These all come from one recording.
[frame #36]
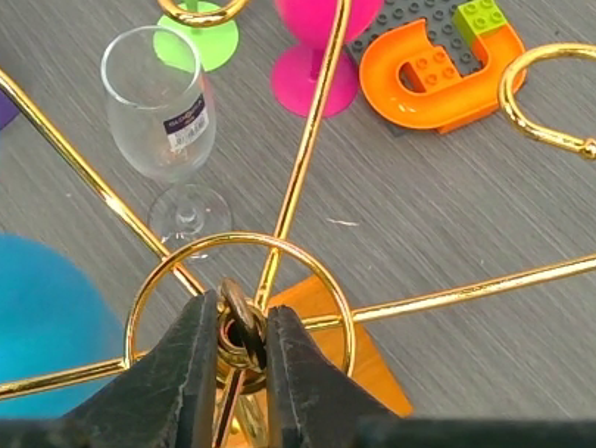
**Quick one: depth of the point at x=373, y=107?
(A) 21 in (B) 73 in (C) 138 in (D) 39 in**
A

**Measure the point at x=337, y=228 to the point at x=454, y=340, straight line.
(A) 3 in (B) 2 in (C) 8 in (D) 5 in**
D

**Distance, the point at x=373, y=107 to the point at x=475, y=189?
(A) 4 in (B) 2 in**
A

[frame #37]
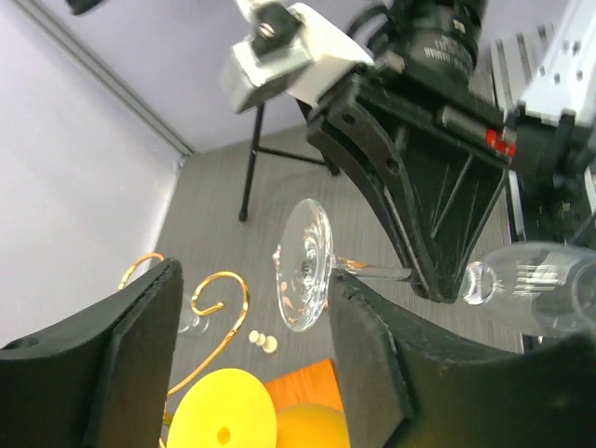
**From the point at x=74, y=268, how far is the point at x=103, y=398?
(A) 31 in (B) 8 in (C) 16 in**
A

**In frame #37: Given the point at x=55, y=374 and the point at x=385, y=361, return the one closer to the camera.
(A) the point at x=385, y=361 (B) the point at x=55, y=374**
B

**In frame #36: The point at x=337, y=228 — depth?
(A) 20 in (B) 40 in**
A

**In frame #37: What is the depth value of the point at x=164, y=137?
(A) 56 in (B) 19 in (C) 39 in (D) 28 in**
C

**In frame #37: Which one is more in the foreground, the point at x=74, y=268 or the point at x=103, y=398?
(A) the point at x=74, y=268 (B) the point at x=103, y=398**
B

